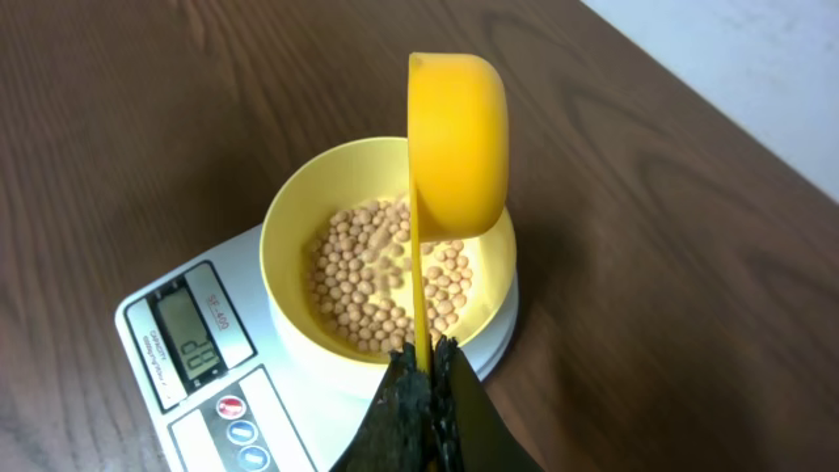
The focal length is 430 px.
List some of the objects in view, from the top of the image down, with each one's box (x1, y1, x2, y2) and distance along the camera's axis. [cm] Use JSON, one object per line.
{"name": "yellow bowl", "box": [260, 138, 515, 374], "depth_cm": 23.5}
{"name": "white digital kitchen scale", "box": [115, 226, 518, 472], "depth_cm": 22.4}

